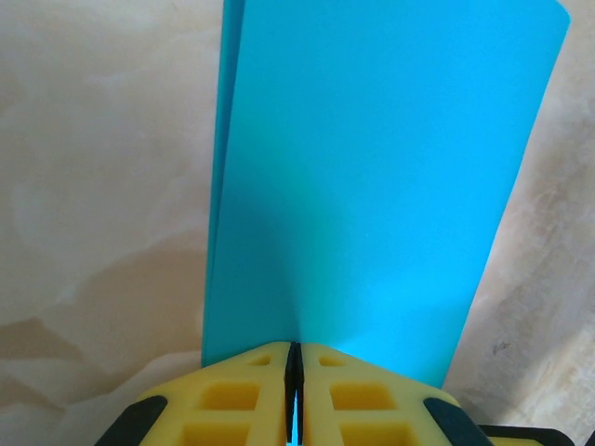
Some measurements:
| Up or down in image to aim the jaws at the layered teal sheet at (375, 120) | up |
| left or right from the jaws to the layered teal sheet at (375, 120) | right |
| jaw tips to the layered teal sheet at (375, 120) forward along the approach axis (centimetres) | 1.8 |
